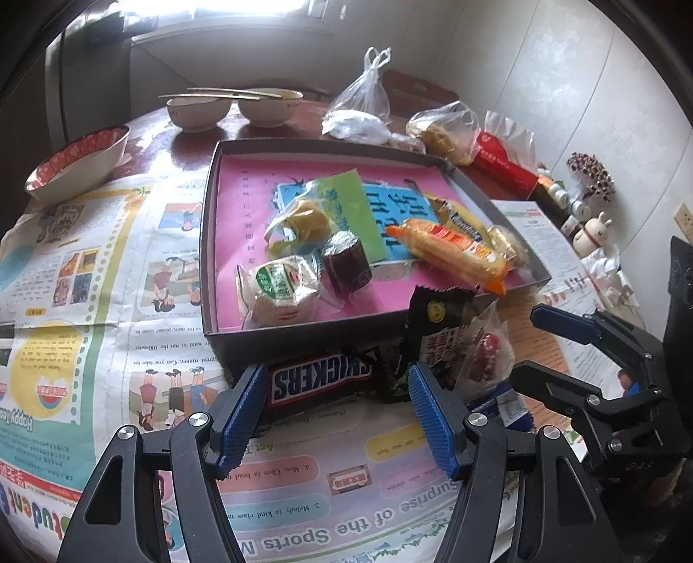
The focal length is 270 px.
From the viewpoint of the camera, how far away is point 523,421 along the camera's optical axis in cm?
13.0

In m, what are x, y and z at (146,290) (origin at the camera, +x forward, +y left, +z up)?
(0.152, 0.136, 0.004)

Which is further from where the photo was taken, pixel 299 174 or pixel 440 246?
pixel 299 174

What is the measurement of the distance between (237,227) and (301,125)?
1.103 feet

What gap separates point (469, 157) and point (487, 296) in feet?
1.39

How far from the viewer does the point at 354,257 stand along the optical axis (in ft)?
0.51

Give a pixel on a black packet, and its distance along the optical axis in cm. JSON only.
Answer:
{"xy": [433, 321], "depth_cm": 12.4}

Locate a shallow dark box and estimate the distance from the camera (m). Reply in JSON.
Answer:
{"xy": [303, 331], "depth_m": 0.124}

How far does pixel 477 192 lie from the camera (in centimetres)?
29.4

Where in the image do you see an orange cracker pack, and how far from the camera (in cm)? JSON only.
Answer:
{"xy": [451, 251], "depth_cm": 18.6}

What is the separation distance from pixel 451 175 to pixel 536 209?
250 mm

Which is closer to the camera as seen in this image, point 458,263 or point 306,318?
point 306,318

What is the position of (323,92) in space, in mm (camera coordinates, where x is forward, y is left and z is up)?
(928, 77, 898)

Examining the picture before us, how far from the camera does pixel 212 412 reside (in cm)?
8.0

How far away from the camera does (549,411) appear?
164mm

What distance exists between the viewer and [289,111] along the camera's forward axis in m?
0.35

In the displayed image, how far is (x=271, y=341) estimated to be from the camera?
123 millimetres

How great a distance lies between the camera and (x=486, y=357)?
0.14 meters

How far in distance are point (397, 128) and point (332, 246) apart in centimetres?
53.7

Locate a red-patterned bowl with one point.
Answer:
(78, 160)

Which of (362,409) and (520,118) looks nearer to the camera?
(362,409)
